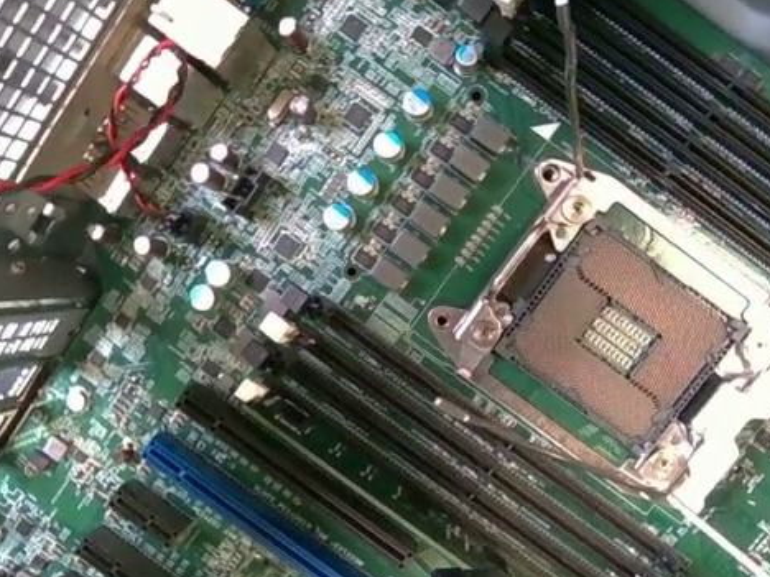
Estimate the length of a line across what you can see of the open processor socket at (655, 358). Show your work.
True size ≈ 8.6 cm
Edges: (514, 253), (745, 425)
Size in the image = √((745 − 514)² + (425 − 253)²) = 288 px
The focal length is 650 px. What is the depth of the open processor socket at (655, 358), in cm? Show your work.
Depth = focal length × true size ÷ size in the image = 650 × 8.6 ÷ 288 = 19.4 cm
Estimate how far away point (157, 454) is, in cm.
20.8
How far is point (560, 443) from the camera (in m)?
0.207
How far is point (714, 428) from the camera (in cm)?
19.6
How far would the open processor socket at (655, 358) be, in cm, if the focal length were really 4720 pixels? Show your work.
Depth = focal length × true size ÷ size in the image = 4720 × 8.6 ÷ 288 = 140.9 cm
